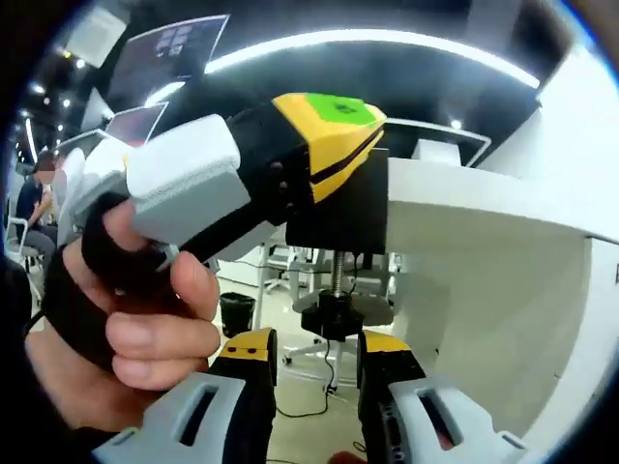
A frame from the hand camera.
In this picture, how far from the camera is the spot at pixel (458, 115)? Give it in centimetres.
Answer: 230.8 centimetres.
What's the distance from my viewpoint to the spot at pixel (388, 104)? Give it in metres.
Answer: I'd say 2.586 metres.
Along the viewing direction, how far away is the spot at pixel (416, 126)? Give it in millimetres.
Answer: About 2755 millimetres from the camera.
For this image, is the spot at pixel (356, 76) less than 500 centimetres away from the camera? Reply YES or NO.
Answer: YES
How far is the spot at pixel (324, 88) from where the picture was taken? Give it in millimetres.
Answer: It's about 2454 millimetres away.
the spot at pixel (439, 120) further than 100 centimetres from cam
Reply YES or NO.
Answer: YES
